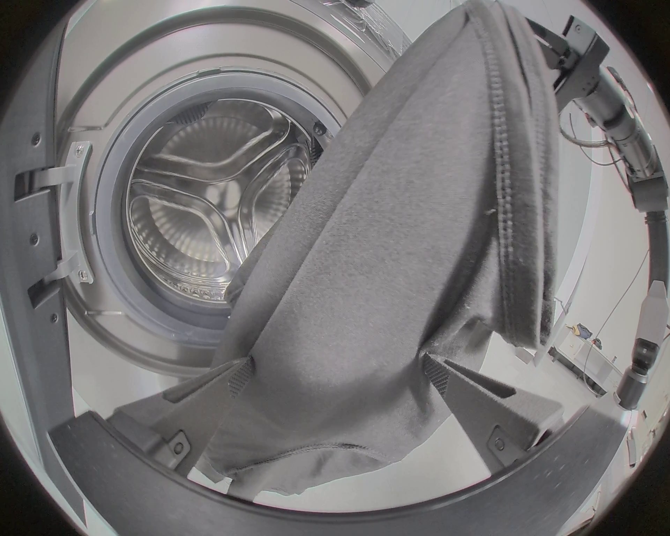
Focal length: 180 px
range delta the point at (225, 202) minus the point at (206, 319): 15.8 cm
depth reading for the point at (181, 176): 29.4 cm
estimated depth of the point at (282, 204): 50.0 cm
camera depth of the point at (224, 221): 39.5 cm
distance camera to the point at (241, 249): 45.5 cm
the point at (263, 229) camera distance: 48.1 cm
